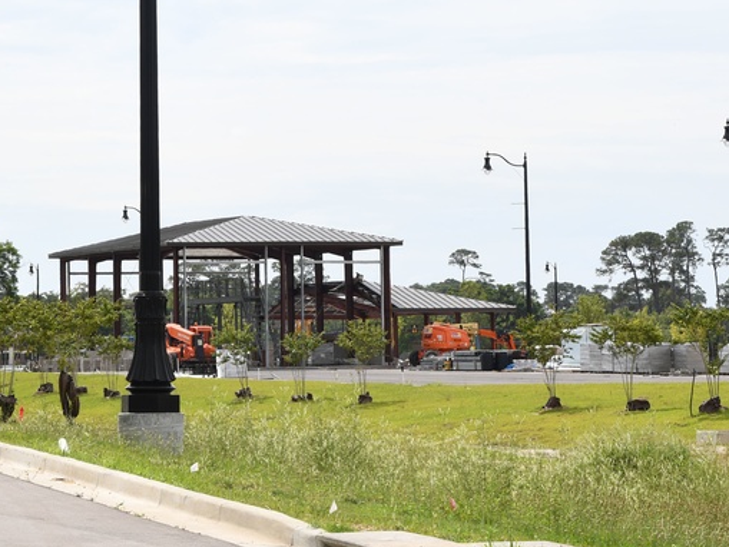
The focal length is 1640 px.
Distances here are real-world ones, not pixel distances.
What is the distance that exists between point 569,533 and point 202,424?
1077 centimetres

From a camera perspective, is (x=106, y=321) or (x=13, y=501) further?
(x=106, y=321)

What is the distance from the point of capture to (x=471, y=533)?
12.4 m

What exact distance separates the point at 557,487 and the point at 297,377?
42.1 m

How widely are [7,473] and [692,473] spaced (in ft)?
24.0

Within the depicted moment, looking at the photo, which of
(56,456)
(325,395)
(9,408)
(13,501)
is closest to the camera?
(13,501)

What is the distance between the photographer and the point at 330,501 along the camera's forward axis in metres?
14.2

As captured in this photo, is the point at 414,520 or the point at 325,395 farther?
the point at 325,395

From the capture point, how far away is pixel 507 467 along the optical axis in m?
16.6

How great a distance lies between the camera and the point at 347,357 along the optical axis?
7618cm

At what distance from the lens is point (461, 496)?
49.6 feet

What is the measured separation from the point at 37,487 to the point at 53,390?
120 feet

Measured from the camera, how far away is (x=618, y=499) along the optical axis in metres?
15.1

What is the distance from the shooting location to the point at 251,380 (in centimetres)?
5362

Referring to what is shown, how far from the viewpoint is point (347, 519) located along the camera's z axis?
43.0ft

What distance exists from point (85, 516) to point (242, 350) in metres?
38.0

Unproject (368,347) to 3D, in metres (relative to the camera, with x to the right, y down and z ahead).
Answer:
(0.12, 2.20, 49.20)

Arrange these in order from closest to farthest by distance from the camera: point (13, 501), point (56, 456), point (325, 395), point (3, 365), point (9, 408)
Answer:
point (13, 501) < point (56, 456) < point (9, 408) < point (325, 395) < point (3, 365)

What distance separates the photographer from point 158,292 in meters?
19.6

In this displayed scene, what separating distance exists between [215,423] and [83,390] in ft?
86.3

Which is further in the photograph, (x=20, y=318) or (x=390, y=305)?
(x=390, y=305)

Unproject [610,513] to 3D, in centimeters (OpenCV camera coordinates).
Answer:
(210, 205, 1430)

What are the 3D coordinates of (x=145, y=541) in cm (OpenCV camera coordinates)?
(-168, 206, 1260)
